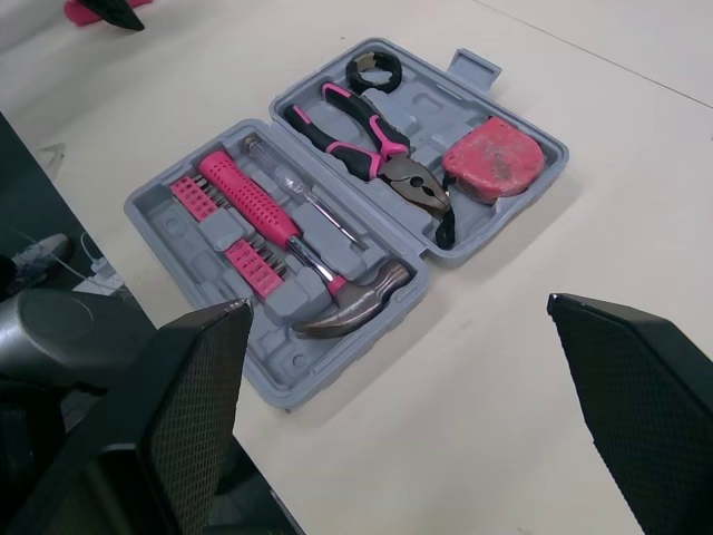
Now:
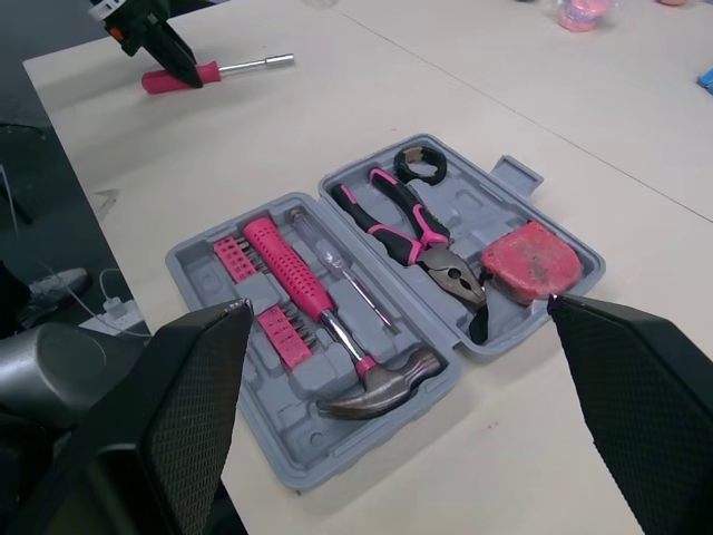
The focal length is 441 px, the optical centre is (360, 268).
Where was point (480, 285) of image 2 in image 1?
[444, 191]
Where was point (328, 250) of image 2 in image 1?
[287, 175]
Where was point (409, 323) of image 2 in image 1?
[375, 238]
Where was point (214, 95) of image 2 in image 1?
[147, 25]
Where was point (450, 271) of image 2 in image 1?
[412, 180]
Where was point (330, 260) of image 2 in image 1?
[290, 185]
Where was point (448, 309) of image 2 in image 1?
[413, 218]
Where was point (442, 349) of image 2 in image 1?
[410, 258]
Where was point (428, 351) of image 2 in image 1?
[396, 263]
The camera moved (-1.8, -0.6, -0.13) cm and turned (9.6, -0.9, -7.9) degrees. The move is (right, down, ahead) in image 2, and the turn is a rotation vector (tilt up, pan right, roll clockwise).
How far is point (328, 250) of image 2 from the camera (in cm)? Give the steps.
Match in image 1: (287, 175)
Lens distortion: small
Corrected for the turn = (287, 175) rotated by (-9.6, 0.9, 7.9) degrees = (304, 242)
Parallax in x = 304 − 328 = -24 px
Pixels from centre = 304 − 360 = -56 px
Depth = (focal length × move right − pixels from centre × move ahead) ÷ parallax = (441 × (-1.8) − (-56) × (-0.13)) ÷ (-24) = (-793.8 − 7.28) ÷ (-24) = -801.08 ÷ (-24) = 33.4 cm
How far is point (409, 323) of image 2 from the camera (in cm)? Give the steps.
Match in image 1: (375, 238)
Lens distortion: small
Corrected for the turn = (375, 238) rotated by (-9.6, 0.9, 7.9) degrees = (381, 315)
Parallax in x = 381 − 409 = -28 px
Pixels from centre = 381 − 360 = 21 px
Depth = (focal length × move right − pixels from centre × move ahead) ÷ parallax = (441 × (-1.8) − 21 × (-0.13)) ÷ (-28) = (-793.8 − (-2.73)) ÷ (-28) = -791.07 ÷ (-28) = 28.3 cm
